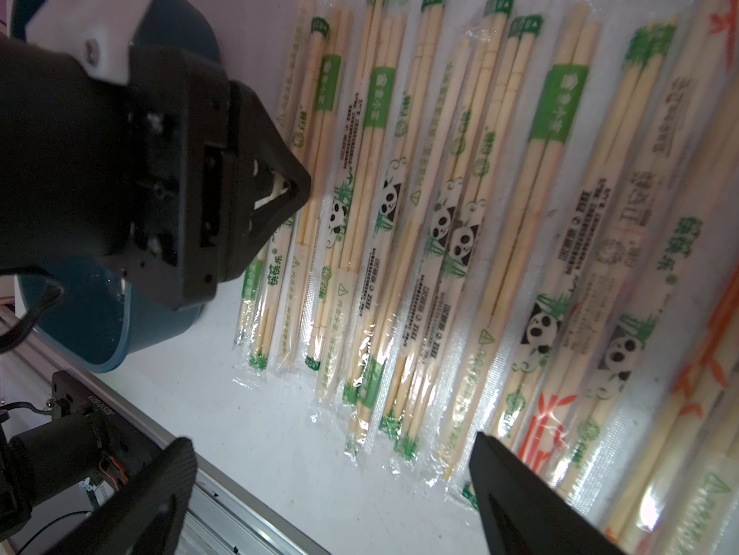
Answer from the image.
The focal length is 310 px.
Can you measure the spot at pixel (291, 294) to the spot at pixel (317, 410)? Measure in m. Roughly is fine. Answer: About 0.07 metres.
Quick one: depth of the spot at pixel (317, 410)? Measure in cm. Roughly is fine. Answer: Around 20 centimetres.
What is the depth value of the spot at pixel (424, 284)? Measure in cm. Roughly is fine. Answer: The camera is 16 centimetres from the spot at pixel (424, 284).
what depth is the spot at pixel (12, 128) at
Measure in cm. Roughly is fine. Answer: I'd estimate 7 centimetres.
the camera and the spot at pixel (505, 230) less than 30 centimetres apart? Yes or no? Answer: yes
